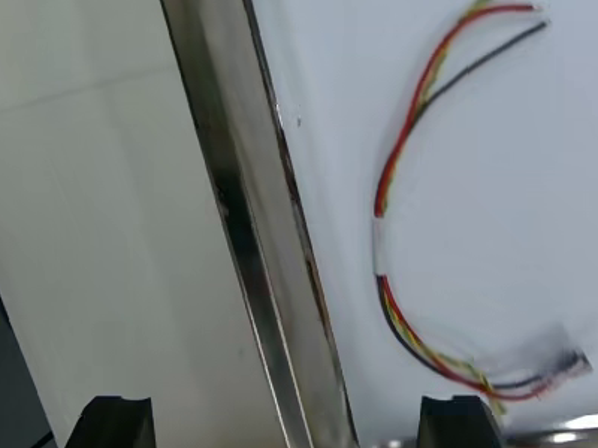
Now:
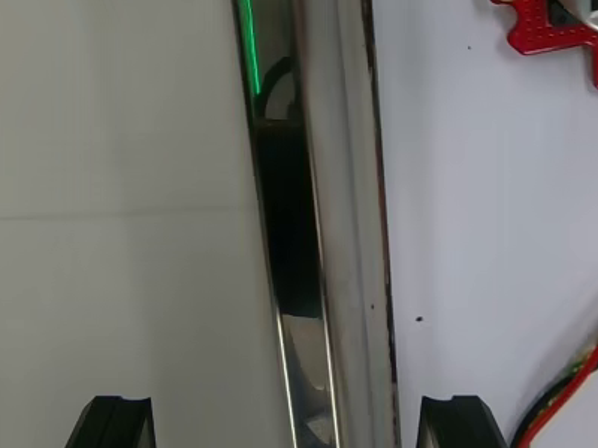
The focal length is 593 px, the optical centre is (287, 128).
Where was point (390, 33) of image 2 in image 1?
out of view
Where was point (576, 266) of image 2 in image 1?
[388, 66]
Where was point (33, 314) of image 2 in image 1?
[51, 174]
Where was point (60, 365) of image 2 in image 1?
[73, 210]
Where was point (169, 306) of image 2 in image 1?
[140, 149]
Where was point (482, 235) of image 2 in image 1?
[326, 55]
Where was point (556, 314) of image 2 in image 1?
[383, 102]
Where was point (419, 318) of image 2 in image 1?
[299, 122]
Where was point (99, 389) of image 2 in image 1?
[101, 223]
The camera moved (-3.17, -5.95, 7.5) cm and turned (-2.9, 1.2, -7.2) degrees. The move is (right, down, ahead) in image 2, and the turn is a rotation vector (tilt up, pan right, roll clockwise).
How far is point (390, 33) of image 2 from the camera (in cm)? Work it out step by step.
Same point in image 1: out of view, so can't triangulate
Depth ≈ 12.7 cm
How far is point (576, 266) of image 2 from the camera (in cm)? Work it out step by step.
Same point in image 1: (388, 66)
Lens distortion: small
With the camera's turn undone = (388, 66) rotated by (2.9, -1.2, 7.2) degrees = (385, 48)
Shift in y = 48 − 266 = -218 px
Pixels from centre = 48 − 128 = -80 px
Depth = (focal length × move down − pixels from centre × move ahead) / shift = (593 × (-5.95) − (-80) × 7.5) / (-218) = (-3528.35 − (-600)) / (-218) = -2928.35 / (-218) = 13.4 cm
